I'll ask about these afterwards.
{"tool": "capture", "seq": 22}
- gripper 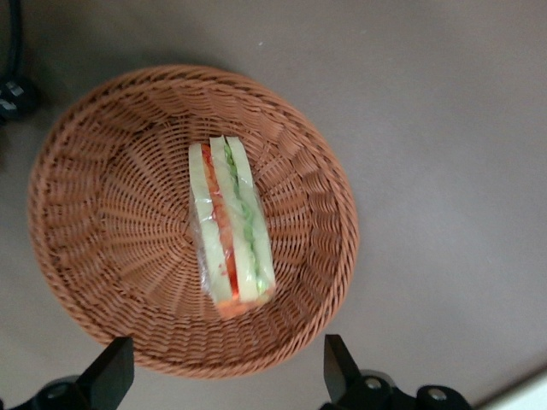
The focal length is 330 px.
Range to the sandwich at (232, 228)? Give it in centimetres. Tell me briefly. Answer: 25.8cm or so.
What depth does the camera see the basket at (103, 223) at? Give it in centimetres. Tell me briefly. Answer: Close to 31.3cm.
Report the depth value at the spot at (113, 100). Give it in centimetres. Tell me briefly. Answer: Depth: 25.5cm.
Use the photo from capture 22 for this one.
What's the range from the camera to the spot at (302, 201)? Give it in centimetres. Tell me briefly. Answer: 31.7cm.
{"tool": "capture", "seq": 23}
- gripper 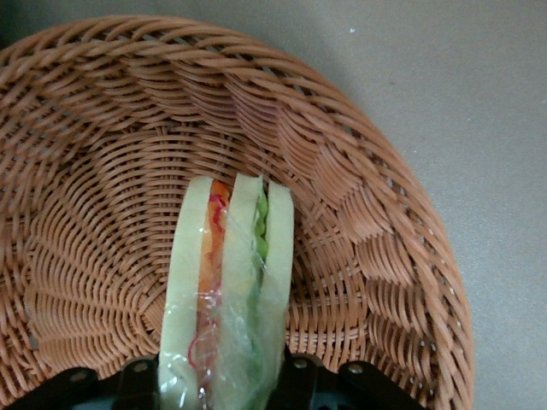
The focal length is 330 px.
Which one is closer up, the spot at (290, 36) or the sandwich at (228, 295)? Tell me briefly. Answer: the sandwich at (228, 295)
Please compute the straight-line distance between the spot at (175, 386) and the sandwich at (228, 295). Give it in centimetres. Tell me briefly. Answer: Somewhere around 3.3cm.
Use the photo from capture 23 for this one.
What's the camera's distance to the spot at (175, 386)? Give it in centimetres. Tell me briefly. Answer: 10.6cm or so.
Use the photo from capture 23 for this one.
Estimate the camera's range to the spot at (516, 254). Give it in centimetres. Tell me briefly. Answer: Maybe 16.4cm.
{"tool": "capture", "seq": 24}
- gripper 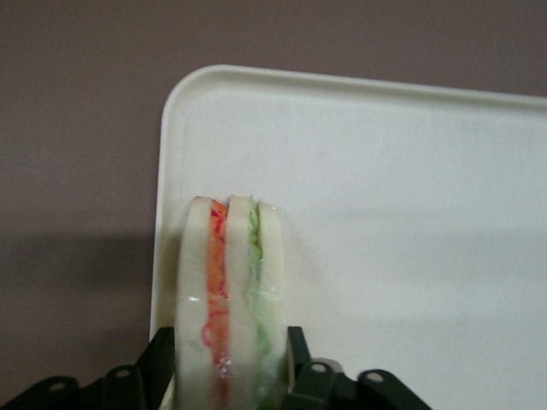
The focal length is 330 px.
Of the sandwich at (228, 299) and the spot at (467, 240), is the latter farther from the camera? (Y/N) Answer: Y
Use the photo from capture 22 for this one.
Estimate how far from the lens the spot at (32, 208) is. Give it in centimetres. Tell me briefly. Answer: 27.4cm.
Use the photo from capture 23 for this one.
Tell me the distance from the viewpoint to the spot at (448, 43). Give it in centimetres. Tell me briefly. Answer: Depth: 15.8cm.
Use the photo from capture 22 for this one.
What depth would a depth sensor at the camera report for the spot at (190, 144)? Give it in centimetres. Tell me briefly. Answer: 27.9cm.
